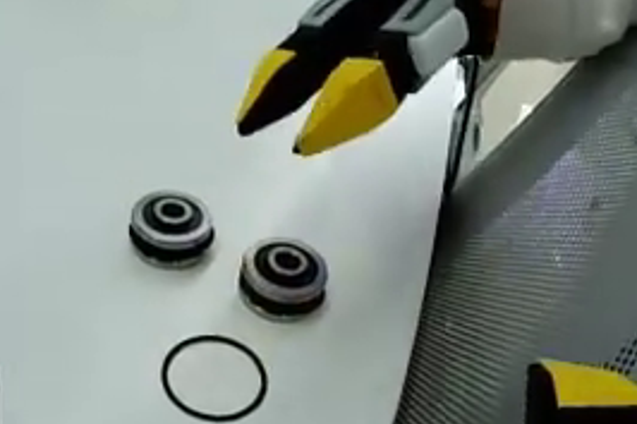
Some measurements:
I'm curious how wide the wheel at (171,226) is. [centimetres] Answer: 4.1
